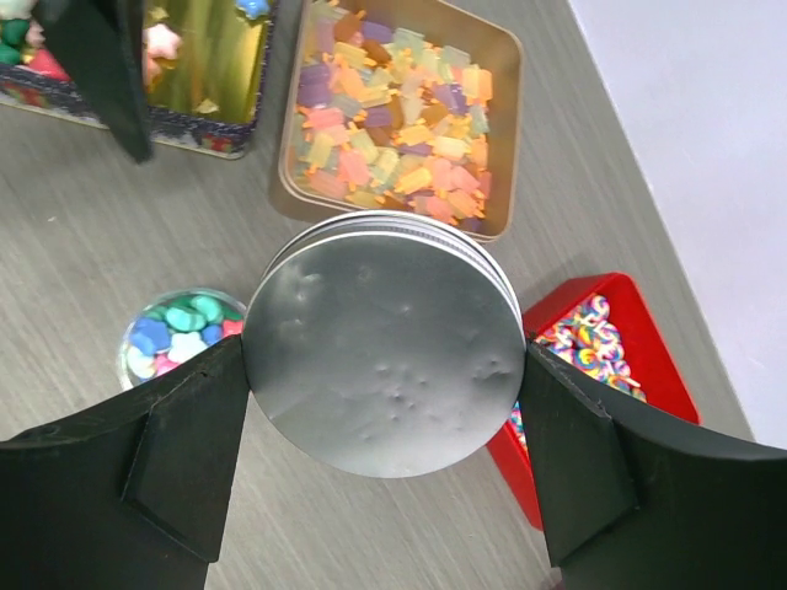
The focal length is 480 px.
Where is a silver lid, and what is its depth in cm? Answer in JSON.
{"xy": [384, 338], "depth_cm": 13.2}
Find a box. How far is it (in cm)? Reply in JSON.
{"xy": [648, 359], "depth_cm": 46.2}
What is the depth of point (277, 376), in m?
0.138
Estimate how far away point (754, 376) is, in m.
0.537
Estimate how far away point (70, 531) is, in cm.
6.5
